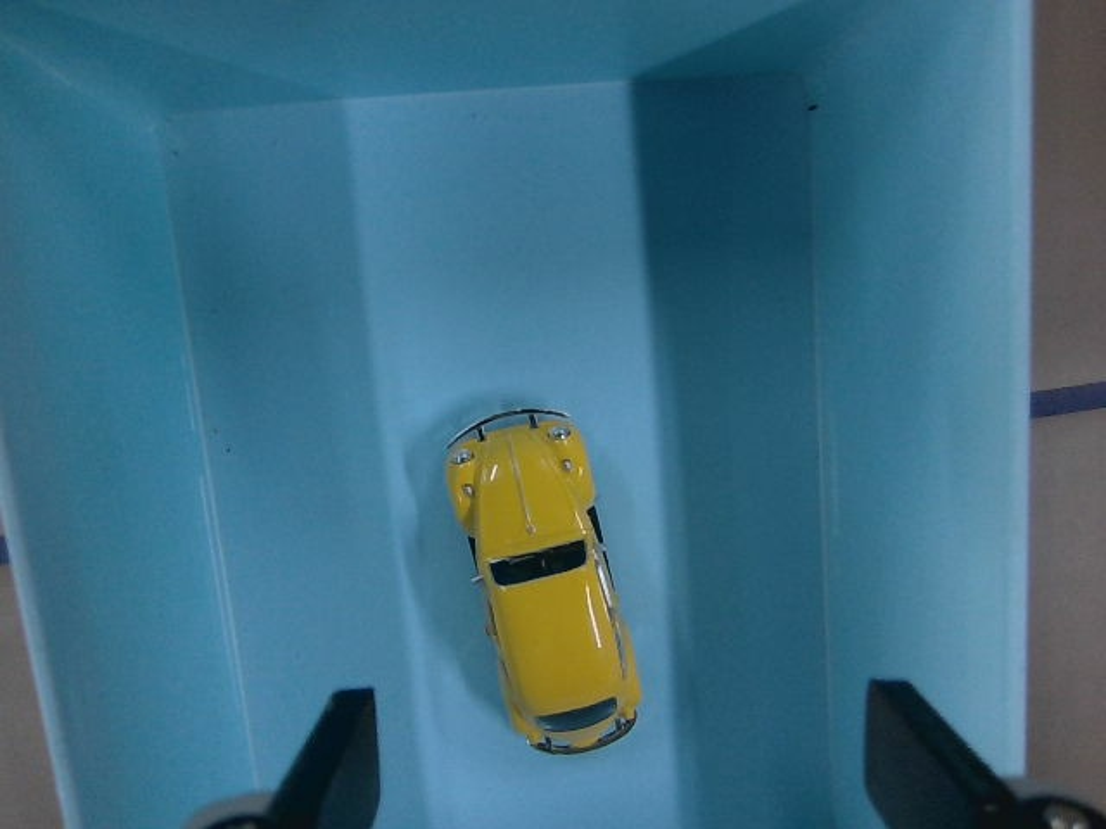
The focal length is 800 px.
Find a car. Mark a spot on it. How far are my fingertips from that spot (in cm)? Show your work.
Where the fingertips would meet: at (617, 708), depth ≈ 16.0 cm
Car: at (521, 484), depth ≈ 25.2 cm
Ahead = object depth − fingertip depth = 25.2 − 16.0 = 9.2 cm
Right of the fingertips ≈ -2.4 cm
Down from the fingertips ≈ -3.6 cm
Total distance = √(ahead² + right² + down²) = √(9.2² + (-2.4)² + (-3.6)²) = 10.2 cm
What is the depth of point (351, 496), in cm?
27.7
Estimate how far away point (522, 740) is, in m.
0.294
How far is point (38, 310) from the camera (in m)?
0.187
